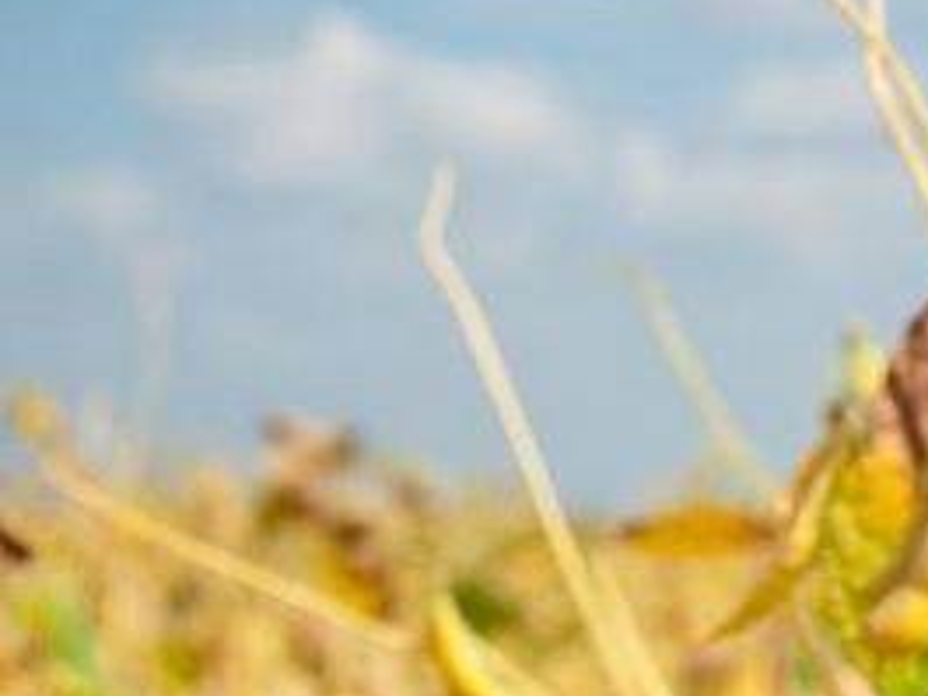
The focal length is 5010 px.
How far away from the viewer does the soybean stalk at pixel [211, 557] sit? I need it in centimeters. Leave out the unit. 102.6
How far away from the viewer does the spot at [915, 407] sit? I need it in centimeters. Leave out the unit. 87.1
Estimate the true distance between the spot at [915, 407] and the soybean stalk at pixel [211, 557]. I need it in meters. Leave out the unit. 0.218
